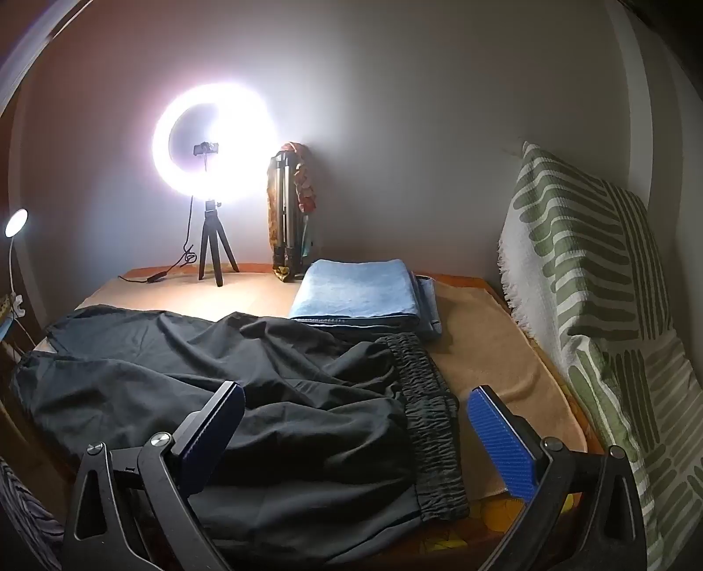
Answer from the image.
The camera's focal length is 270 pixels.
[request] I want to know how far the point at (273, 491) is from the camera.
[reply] 222 millimeters
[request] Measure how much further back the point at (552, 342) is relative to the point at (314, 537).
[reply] 278 millimeters
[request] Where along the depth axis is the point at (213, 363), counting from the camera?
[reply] 360 millimeters
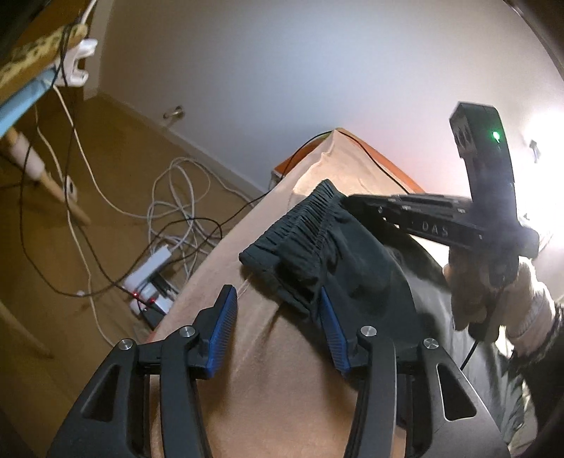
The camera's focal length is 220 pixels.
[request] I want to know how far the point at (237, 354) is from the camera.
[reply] 107 millimeters
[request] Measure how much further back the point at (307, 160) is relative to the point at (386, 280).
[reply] 113 millimeters
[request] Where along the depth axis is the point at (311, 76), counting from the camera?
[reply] 411 millimeters
